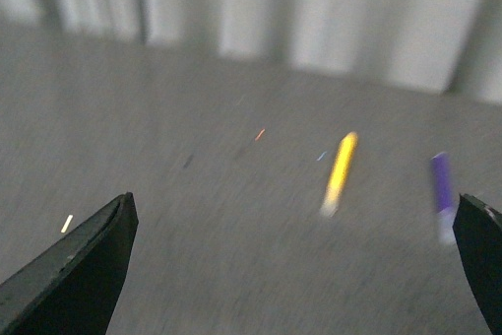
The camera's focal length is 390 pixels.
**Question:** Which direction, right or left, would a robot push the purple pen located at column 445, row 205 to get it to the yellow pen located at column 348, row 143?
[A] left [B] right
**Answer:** A

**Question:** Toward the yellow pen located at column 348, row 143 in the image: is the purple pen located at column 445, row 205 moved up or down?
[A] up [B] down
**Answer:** A

